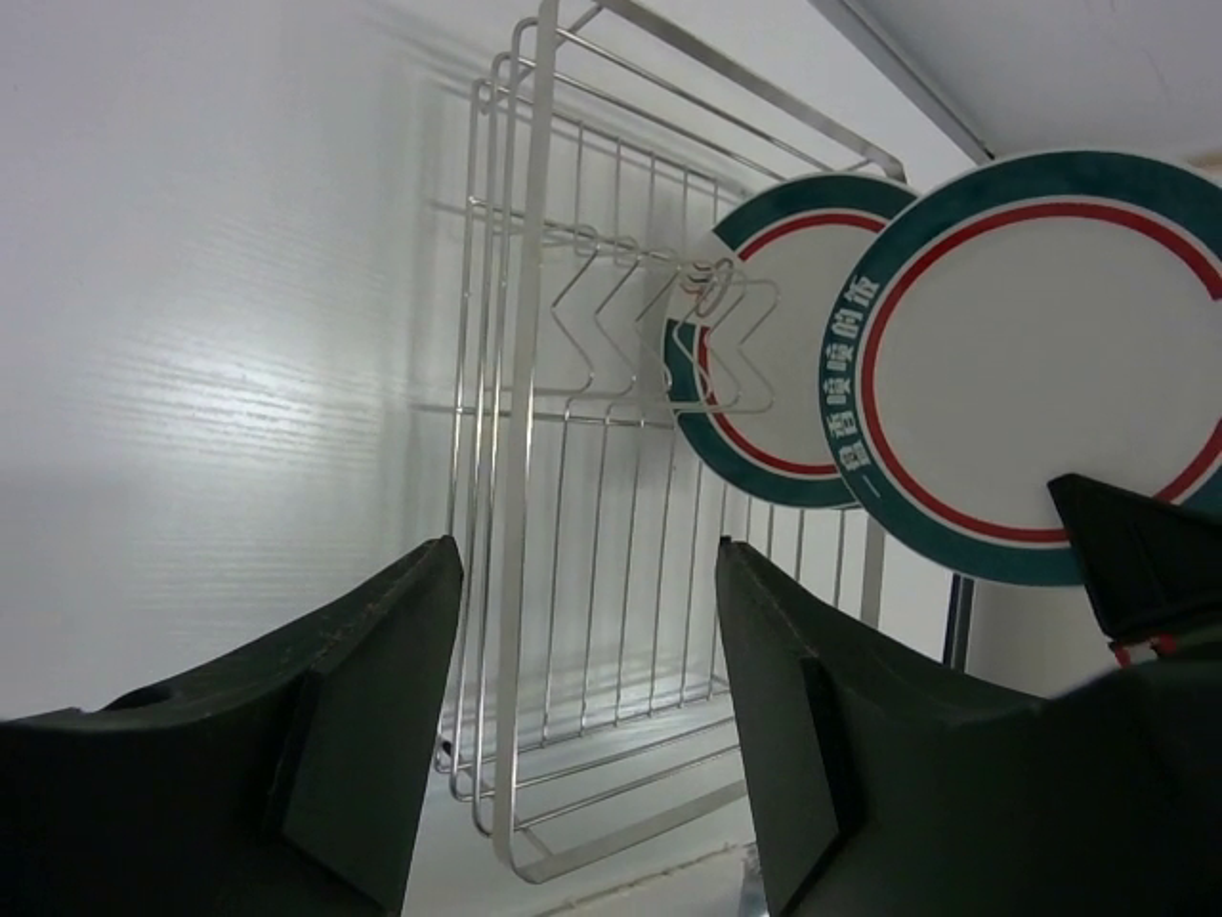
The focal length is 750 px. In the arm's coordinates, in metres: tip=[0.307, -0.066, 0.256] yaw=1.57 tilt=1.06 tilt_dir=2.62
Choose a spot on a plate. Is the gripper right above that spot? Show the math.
Plate: at (1024, 333)
Spot straight below the gripper: (229, 498)
Gap right in the picture ≈ 0.280 m
Gap up in the picture ≈ 0.073 m
Picture right, in the arm's axes = (cos(yaw), sin(yaw)) = (cos(1.57), sin(1.57)) = (0.001, 1.000)
Picture up, in the arm's axes = (-sin(yaw), cos(yaw)) = (-1.000, 0.001)
Move = gap right × picture right + gap up × picture up = 0.280 × (0.001, 1.000) + 0.073 × (-1.000, 0.001) = (-0.073, 0.280) m
New position = tip + move = (0.307, -0.066) + (-0.073, 0.280) = (0.234, 0.214) m
Distance to move = √((-0.073)² + 0.280²) = 0.289 m
Lined up (within 0.02 m)? 0.289 ≥ 0.02, so no
